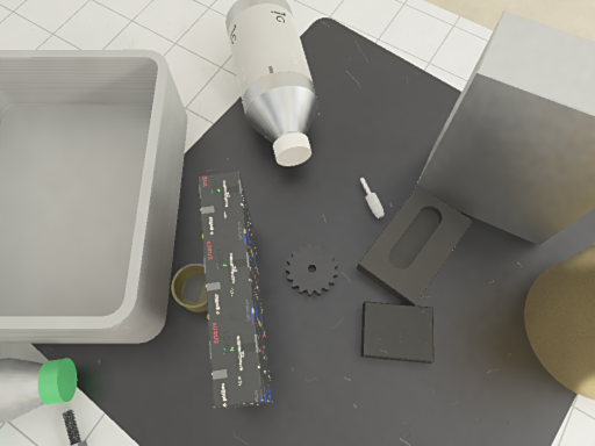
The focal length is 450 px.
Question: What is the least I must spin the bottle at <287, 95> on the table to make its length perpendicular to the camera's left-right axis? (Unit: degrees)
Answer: approximately 12°

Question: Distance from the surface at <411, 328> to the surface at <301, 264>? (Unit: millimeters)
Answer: approximately 99 mm

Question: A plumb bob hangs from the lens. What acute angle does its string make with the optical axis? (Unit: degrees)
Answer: approximately 22°

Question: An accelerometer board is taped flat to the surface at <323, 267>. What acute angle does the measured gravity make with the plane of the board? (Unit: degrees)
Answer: approximately 90°

